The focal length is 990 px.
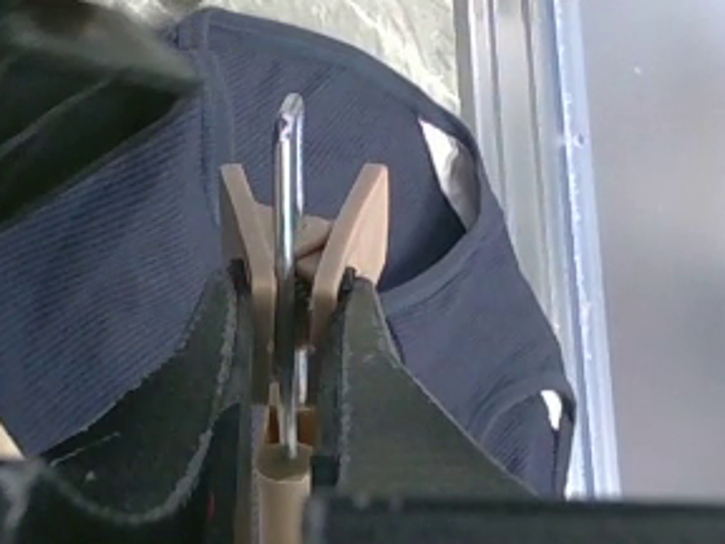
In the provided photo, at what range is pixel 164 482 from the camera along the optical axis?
0.08 metres

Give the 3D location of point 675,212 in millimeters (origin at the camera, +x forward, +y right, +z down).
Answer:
(523, 166, -32)

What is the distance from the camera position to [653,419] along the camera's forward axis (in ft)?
1.57

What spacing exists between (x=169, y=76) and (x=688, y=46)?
0.48 meters

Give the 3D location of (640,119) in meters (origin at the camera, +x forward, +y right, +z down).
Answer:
(0.504, 0.143, -0.079)

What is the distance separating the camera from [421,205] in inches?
13.91

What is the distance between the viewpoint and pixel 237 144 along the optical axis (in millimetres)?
287

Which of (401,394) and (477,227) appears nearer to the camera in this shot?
(401,394)

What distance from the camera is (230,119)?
11.25 inches

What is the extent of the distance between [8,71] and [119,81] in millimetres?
20

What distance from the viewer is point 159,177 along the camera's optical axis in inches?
10.39

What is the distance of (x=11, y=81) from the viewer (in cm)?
14.2

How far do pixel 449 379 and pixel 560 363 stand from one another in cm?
7.9

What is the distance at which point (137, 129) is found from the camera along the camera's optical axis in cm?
16.8

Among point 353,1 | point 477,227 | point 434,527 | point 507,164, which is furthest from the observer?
point 507,164

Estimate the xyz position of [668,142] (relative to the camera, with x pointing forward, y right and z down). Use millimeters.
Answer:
(528, 164, -70)

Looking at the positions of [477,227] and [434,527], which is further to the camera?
[477,227]

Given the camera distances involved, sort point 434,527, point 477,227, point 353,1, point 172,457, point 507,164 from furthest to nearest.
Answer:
point 507,164 > point 477,227 > point 353,1 > point 172,457 > point 434,527

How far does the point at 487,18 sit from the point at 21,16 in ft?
0.99

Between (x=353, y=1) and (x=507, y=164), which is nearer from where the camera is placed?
(x=353, y=1)

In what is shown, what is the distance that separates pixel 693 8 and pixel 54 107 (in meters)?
0.51

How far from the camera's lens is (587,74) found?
465 mm

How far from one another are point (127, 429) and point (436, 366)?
0.856 feet
